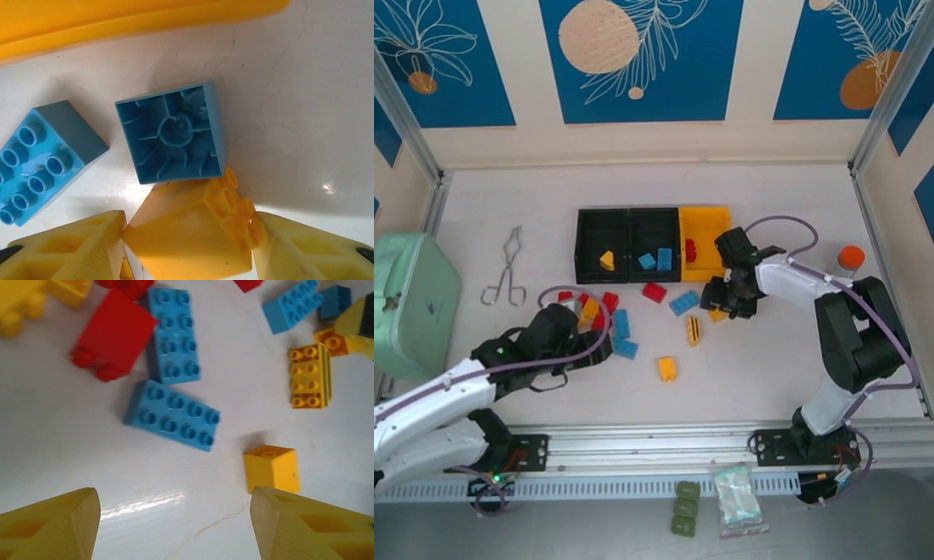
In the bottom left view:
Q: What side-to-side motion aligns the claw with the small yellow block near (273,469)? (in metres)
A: My estimate is 0.080 m right.
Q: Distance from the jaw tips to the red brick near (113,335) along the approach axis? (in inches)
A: About 2.6 in, forward only.
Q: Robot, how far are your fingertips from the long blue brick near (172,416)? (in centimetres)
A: The fingertips are 7.6 cm from the long blue brick near (172,416).
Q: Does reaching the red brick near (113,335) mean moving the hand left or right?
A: Confirmed: left.
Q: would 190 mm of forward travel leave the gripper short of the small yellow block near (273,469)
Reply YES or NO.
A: NO.
